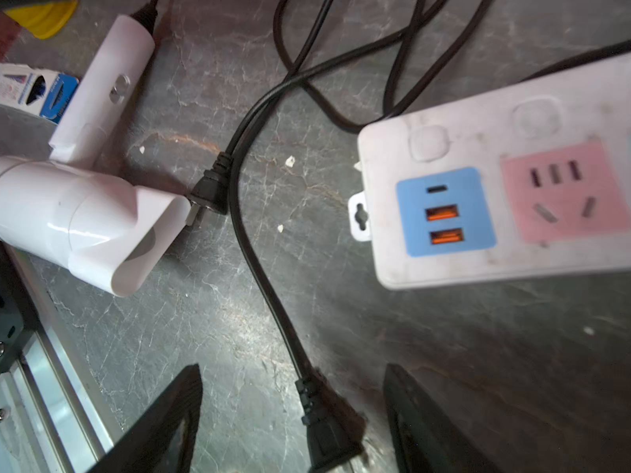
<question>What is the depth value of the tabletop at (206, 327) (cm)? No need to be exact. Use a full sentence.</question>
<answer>From where the picture was taken, the tabletop at (206, 327) is about 17 centimetres away.</answer>
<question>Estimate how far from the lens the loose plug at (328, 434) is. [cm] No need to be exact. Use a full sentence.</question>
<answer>The z-distance from the camera to the loose plug at (328, 434) is 13 centimetres.</answer>
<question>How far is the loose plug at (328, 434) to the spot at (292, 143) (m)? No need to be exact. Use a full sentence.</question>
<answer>The 3D distance between the loose plug at (328, 434) and the spot at (292, 143) comes to 0.16 metres.</answer>
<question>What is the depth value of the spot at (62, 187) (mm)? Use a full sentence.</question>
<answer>Along the camera's viewing axis, the spot at (62, 187) is 149 millimetres out.</answer>
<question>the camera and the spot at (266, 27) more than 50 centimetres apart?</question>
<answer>no</answer>
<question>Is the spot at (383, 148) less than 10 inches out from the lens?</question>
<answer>yes</answer>
